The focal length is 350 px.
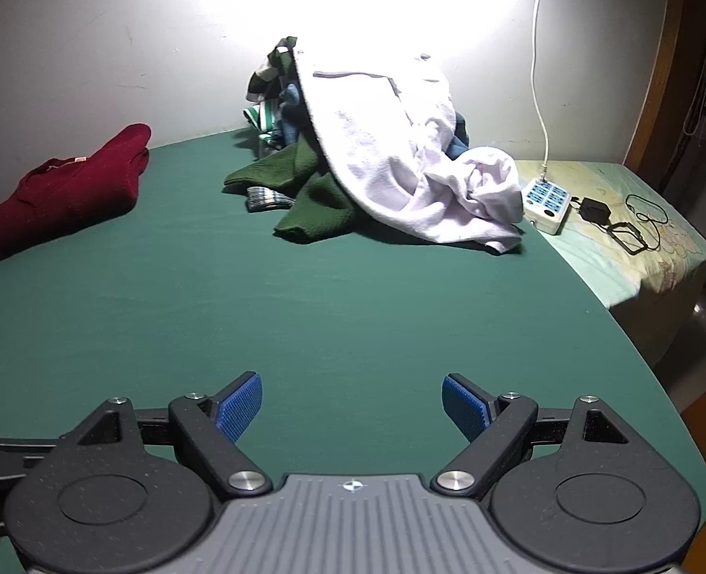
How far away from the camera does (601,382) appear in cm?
24.4

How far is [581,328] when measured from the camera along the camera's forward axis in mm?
288

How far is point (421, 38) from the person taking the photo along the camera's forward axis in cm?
57.7

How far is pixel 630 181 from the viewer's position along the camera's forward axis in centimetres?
86.7

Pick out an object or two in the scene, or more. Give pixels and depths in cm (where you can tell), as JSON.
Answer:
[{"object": "pale lilac garment", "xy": [404, 171], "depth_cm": 37.3}, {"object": "black charger", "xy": [595, 213], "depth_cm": 64.7}, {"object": "folded dark red sweater", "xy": [69, 189], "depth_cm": 36.3}, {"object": "white power strip", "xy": [547, 204], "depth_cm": 62.3}, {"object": "green table", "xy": [309, 314], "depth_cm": 29.3}, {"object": "white cord", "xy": [532, 74]}]

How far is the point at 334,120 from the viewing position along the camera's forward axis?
0.380m

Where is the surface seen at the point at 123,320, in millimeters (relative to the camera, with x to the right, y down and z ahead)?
(-211, 31, 278)

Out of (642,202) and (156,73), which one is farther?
(642,202)

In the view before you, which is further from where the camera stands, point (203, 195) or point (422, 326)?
point (203, 195)

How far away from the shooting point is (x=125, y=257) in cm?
34.0

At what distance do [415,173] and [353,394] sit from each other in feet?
0.819

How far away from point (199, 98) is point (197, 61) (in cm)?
7.3

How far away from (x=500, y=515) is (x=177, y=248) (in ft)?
1.251

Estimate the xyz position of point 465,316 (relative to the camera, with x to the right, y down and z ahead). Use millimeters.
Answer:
(97, 25, 296)

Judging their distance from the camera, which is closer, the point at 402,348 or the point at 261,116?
the point at 402,348

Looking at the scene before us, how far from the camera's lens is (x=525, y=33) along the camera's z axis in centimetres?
60.5

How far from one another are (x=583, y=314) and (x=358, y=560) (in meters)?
0.347

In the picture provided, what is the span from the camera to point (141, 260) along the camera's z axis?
0.338 meters
